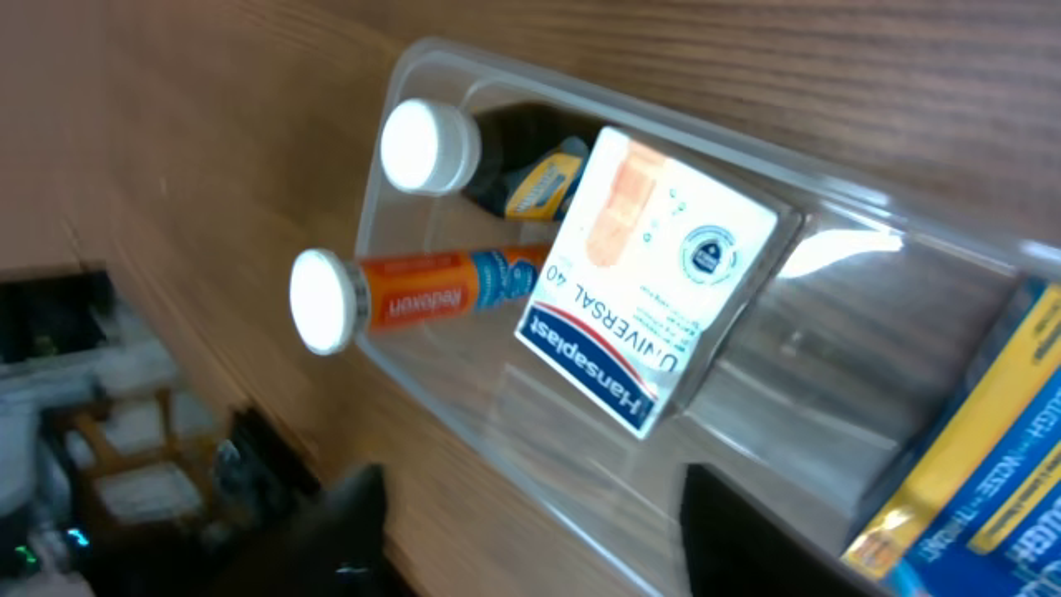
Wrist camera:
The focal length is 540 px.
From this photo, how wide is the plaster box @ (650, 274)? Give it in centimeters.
7.4 cm.
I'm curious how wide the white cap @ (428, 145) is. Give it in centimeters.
3.4 cm.
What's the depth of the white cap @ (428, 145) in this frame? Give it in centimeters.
17.4 cm.
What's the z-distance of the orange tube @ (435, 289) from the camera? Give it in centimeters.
20.7 cm.
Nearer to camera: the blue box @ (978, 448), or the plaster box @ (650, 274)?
The blue box.
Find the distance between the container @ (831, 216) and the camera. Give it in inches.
8.2 in.
